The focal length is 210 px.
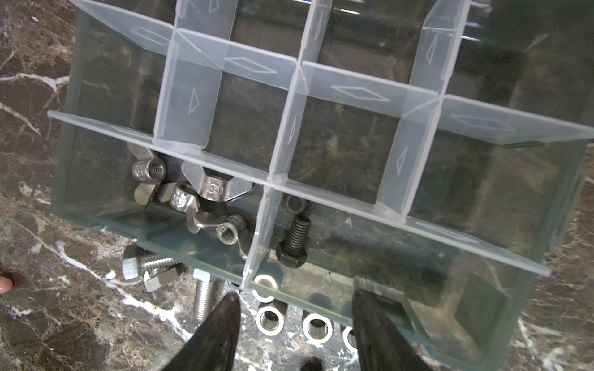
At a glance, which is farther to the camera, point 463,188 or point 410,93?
point 463,188

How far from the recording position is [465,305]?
142mm

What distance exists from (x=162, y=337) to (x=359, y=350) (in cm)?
20.5

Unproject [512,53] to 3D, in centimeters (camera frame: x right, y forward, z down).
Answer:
(14.9, 14.4, -8.5)

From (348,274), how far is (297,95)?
13.4 centimetres

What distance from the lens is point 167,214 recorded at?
0.590 feet

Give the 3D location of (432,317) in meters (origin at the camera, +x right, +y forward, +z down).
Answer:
(0.101, 0.155, 0.093)

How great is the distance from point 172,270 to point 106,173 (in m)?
0.09

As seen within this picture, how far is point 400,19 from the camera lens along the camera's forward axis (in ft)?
0.50

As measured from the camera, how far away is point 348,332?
16.2 centimetres

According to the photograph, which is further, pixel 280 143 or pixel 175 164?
pixel 175 164

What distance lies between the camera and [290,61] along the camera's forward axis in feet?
0.36

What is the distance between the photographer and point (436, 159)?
6.12 inches

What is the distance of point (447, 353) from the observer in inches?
4.78

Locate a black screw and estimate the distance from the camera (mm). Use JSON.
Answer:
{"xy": [294, 237], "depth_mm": 154}

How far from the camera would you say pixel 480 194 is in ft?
0.50

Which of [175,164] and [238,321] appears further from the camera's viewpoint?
[175,164]

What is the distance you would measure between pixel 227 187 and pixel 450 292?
0.19 metres
